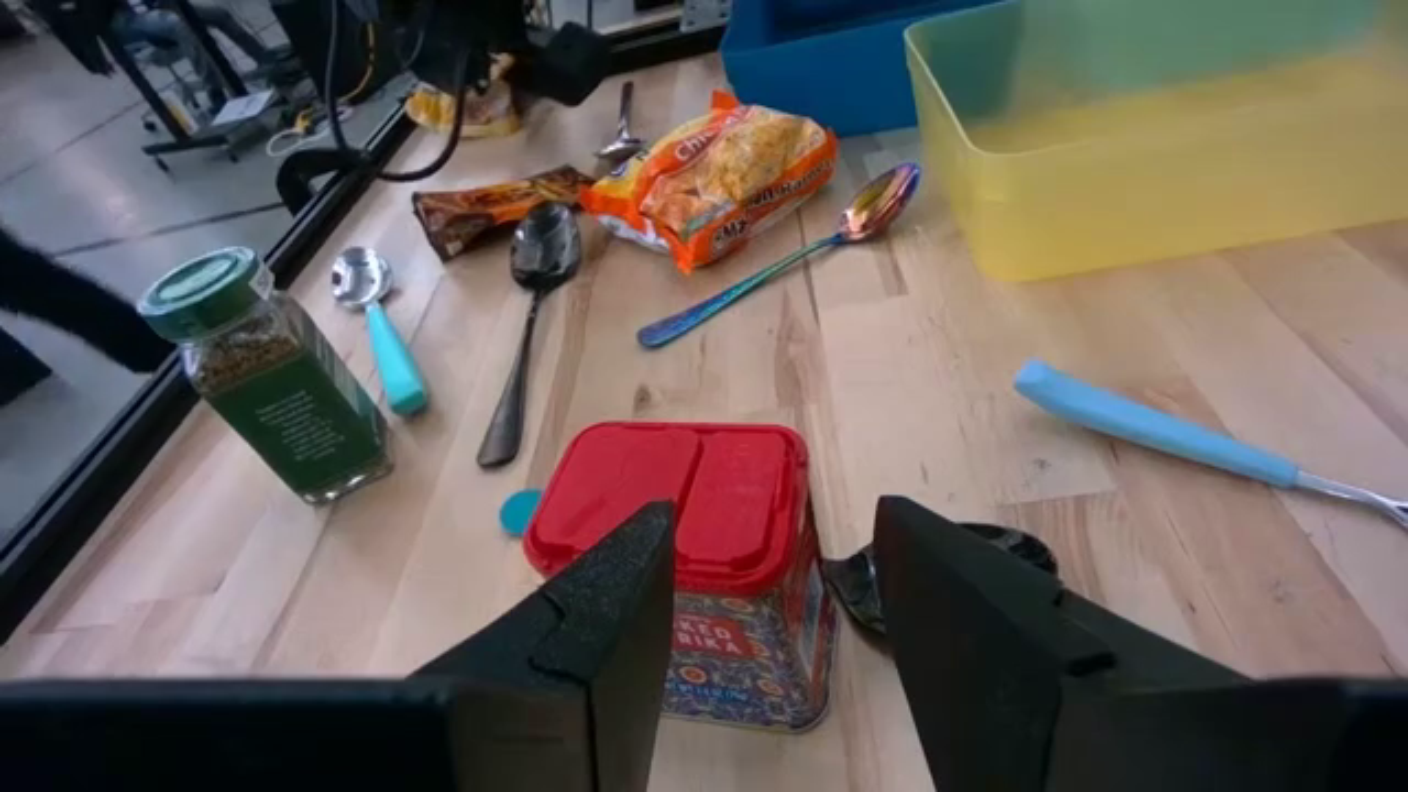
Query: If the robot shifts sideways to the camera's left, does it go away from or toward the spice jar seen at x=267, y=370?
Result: Toward
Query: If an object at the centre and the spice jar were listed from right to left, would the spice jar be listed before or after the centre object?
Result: After
